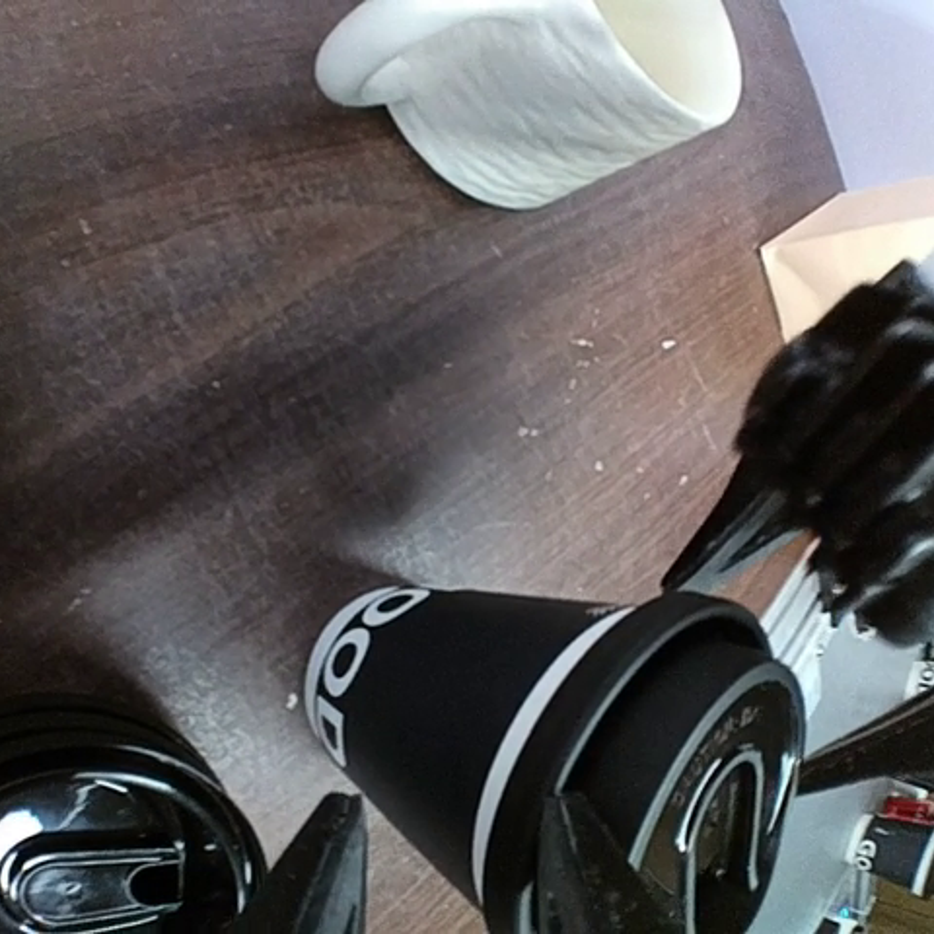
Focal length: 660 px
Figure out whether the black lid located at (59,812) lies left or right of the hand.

My answer: left.

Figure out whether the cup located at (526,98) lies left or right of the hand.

My answer: right.

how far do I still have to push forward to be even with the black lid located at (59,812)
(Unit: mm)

Around 11 mm forward.

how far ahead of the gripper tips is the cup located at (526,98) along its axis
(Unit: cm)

12.9 cm more.

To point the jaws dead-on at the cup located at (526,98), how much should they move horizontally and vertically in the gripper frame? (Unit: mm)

You'd move 20 mm right and 119 mm up.

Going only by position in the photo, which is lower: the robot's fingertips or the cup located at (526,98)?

The robot's fingertips are lower in the photo.

